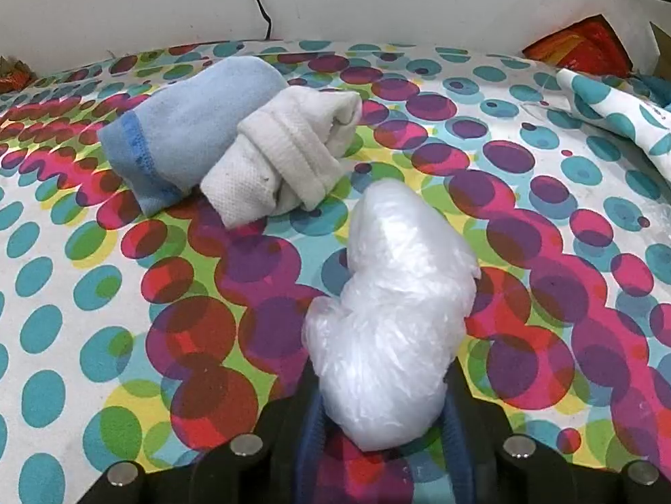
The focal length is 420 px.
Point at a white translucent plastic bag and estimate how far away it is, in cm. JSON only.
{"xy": [382, 345], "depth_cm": 10.1}
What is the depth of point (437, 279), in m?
0.11
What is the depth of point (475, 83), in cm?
25.9
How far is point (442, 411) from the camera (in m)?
0.10
